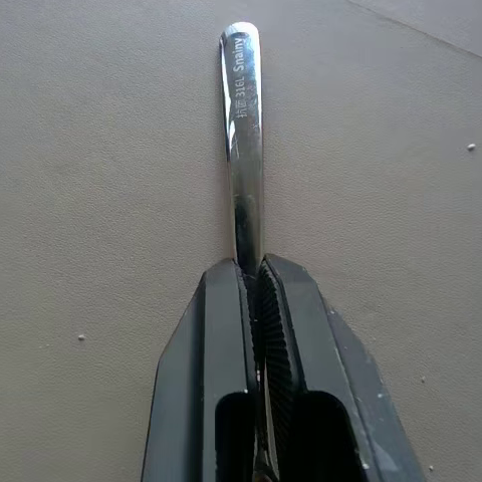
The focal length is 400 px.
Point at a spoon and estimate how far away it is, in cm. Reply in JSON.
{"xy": [241, 141], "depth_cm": 11.0}
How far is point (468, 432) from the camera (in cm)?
9.2
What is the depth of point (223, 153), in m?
0.112
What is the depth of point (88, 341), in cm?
9.7
